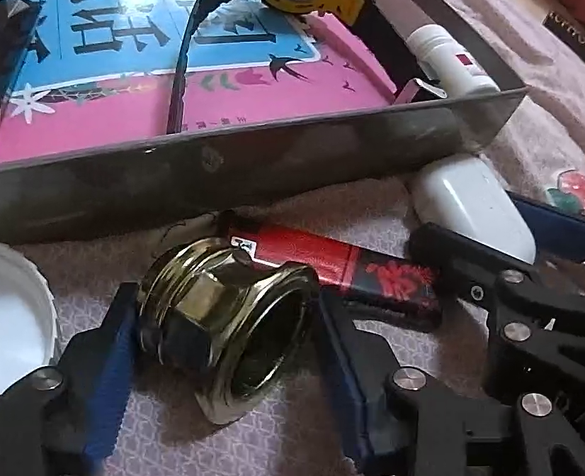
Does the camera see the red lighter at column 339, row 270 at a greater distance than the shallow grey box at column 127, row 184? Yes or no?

Yes

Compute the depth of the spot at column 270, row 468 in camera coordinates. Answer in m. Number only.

0.101

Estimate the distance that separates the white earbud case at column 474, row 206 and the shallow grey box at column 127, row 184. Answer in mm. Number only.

121

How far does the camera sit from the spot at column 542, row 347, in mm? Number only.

91

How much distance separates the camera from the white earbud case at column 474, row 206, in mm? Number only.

155

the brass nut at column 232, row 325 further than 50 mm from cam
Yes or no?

Yes

